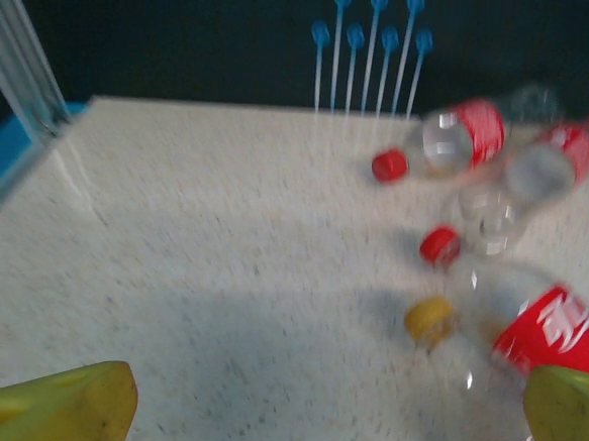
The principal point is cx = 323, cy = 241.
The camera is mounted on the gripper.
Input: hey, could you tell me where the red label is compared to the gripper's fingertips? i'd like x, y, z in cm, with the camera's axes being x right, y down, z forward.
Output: 12.7, 1.9, 11.5
